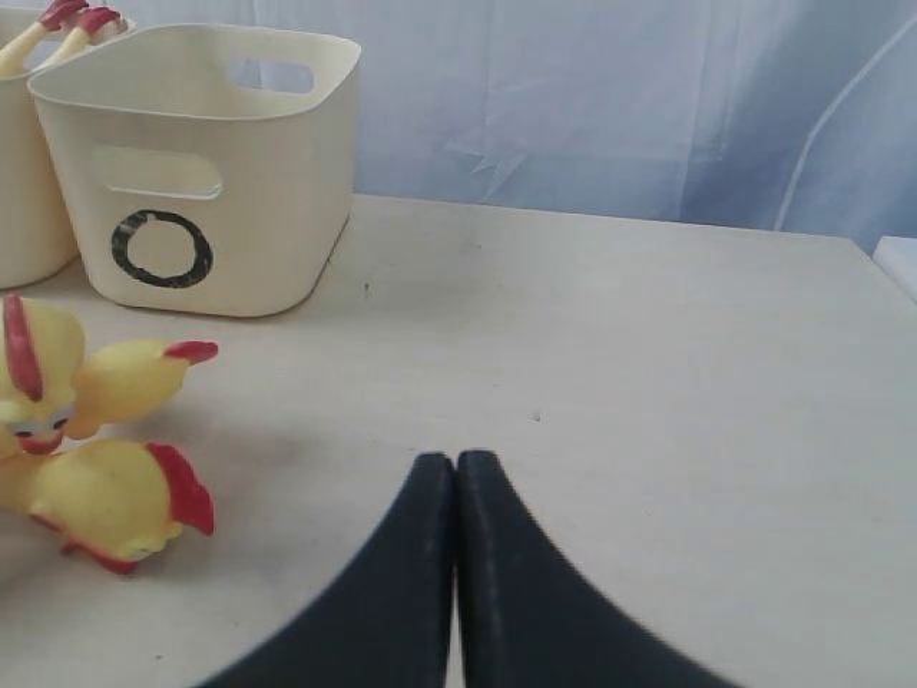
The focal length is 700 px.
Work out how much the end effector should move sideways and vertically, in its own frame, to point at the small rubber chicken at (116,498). left 13.8 centimeters / down 10.3 centimeters
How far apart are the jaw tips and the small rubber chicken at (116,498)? ~22.9 centimeters
